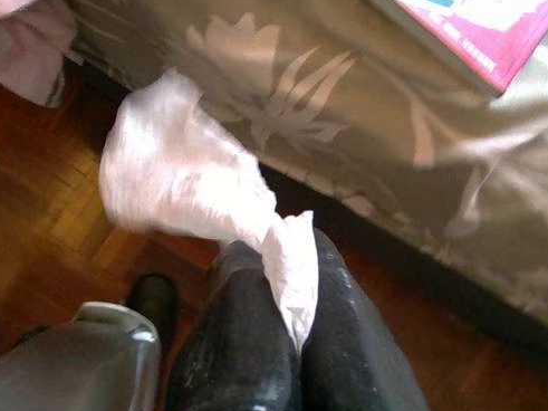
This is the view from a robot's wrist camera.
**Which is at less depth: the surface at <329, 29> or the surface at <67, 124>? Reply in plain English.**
Should be the surface at <329, 29>.

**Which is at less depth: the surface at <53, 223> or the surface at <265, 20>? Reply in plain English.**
Should be the surface at <265, 20>.

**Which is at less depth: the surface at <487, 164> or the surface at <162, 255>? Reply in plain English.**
Should be the surface at <487, 164>.

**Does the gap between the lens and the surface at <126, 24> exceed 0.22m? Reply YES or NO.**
YES

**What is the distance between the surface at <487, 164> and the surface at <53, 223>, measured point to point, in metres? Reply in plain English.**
I'd say 0.596m.

